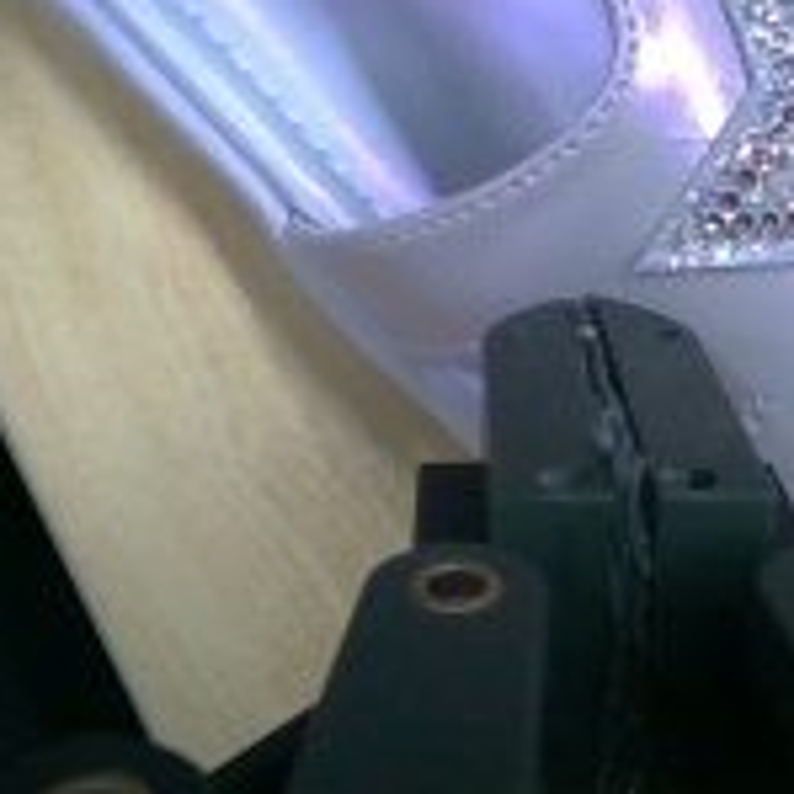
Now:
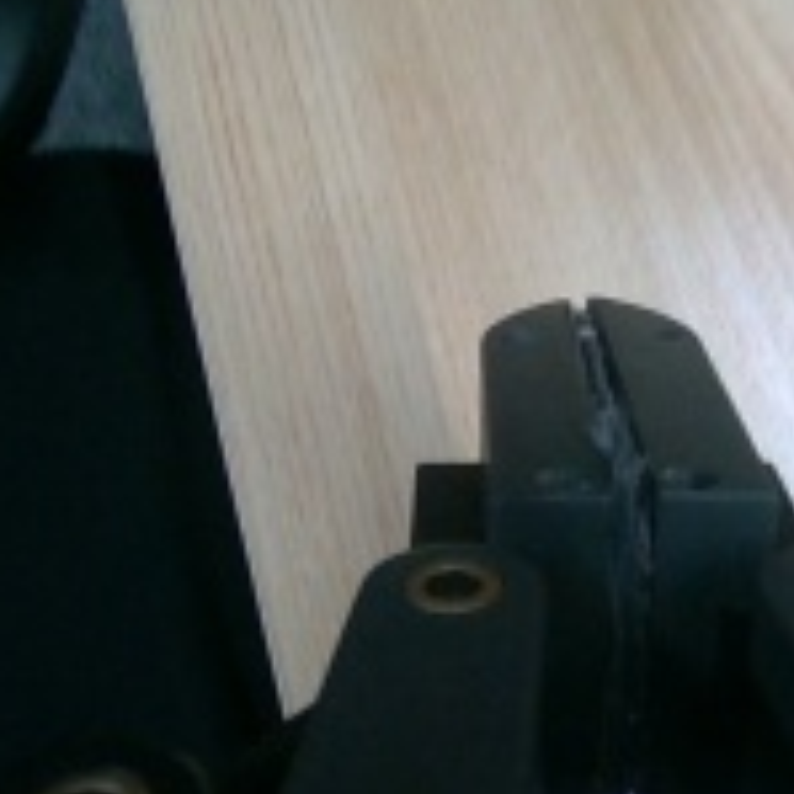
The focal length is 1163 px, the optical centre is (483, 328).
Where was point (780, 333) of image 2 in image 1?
out of view
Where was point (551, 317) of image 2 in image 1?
on the gripper
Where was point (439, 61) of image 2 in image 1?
out of view
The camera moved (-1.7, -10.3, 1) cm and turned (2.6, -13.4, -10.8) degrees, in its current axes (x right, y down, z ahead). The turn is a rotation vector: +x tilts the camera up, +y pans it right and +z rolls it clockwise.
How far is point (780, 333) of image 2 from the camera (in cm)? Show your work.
In image 1: out of view, so can't triangulate
Depth by eye ≈ 16.0 cm
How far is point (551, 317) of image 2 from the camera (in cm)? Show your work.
In image 1: it moves with the camera, so can't triangulate
Depth by eye ≈ 11.4 cm
